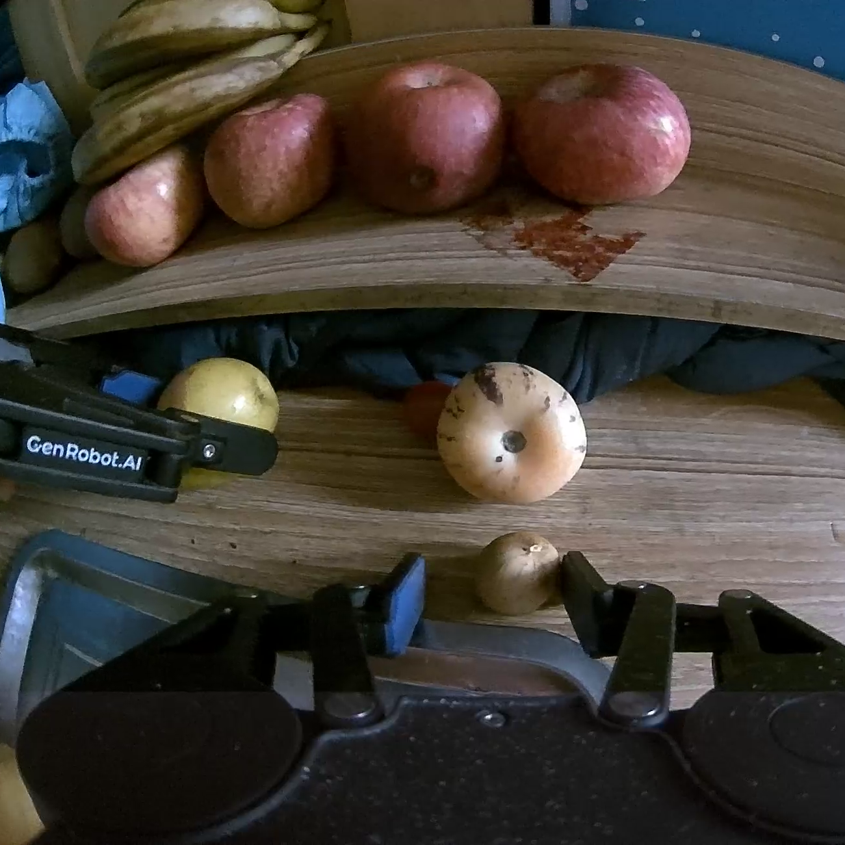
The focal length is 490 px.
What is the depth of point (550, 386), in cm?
15.9
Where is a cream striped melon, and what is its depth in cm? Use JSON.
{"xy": [511, 435], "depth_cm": 15.8}
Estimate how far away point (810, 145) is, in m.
0.168
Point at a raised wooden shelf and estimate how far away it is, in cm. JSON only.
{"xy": [747, 213], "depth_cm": 17.4}
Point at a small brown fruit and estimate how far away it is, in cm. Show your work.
Pixel: (517, 574)
Opposite edges: (518, 531), (518, 615)
Size in pixels = 615 - 531 = 84 px
Real size ≈ 2.7 cm
Depth = focal length · real size / size in pixels = 490 · 2.7 / 84 = 15.8 cm
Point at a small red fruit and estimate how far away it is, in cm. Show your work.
Pixel: (422, 402)
Opposite edges: (415, 434), (431, 380)
Size in pixels = √((431 - 415)² + (434 - 380)²) = 56 px
Real size ≈ 2.3 cm
Depth = focal length · real size / size in pixels = 490 · 2.3 / 56 = 20.1 cm
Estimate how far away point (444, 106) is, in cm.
14.1
